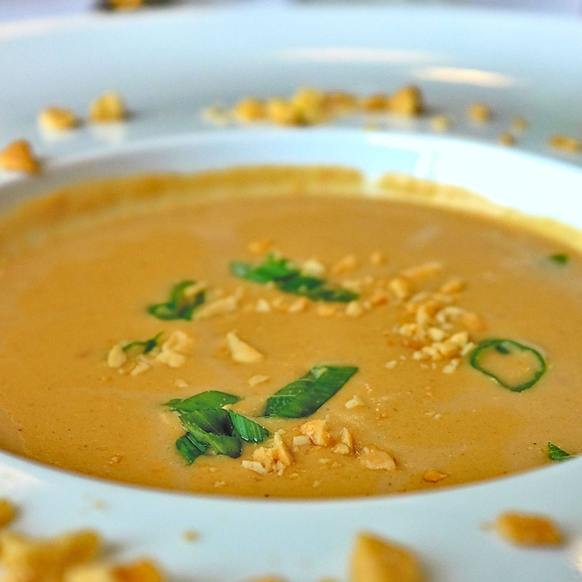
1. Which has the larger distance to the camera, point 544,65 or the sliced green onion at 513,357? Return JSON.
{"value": "point 544,65"}
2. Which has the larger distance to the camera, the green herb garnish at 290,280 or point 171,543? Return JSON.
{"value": "green herb garnish at 290,280"}
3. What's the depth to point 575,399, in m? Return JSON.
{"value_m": 0.194}
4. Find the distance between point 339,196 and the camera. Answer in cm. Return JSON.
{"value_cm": 24.5}
